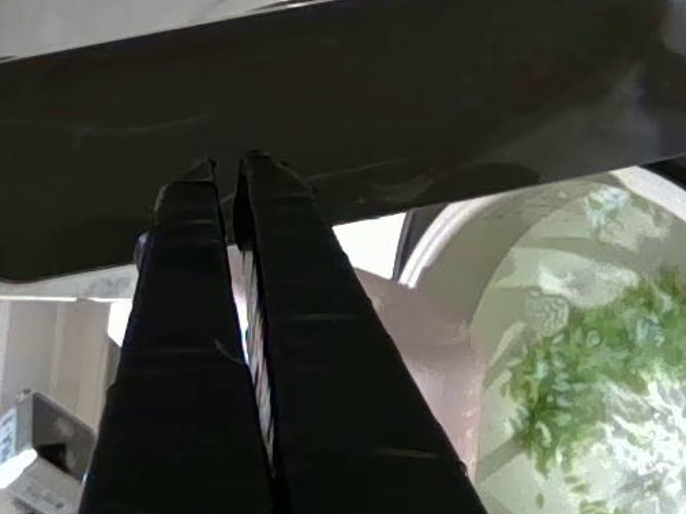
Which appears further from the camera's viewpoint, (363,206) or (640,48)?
(640,48)

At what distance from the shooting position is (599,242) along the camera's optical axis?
1.482 ft

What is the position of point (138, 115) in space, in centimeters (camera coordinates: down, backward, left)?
(-2.6, -15.9, 3.8)

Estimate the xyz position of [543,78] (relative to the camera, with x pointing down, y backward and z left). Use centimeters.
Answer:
(-4.0, -20.8, -4.2)

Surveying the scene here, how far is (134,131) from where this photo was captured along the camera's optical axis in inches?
6.24

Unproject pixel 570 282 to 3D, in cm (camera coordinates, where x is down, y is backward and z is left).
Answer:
(1.3, -47.8, -10.9)

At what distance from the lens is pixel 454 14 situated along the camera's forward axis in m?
0.201

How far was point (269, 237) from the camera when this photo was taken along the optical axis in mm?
113

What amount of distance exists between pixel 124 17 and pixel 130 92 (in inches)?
26.18

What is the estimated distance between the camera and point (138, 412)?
0.086 meters

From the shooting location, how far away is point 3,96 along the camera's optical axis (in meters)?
0.148

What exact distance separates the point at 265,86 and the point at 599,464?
1.222 ft

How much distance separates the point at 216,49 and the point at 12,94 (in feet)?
0.135

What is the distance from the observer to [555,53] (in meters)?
0.211

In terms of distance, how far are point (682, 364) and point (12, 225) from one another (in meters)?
0.375

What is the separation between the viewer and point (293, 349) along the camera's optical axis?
95 millimetres

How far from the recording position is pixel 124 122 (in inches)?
6.21

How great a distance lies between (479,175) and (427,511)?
0.415ft

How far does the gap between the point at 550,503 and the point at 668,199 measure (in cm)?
21.1
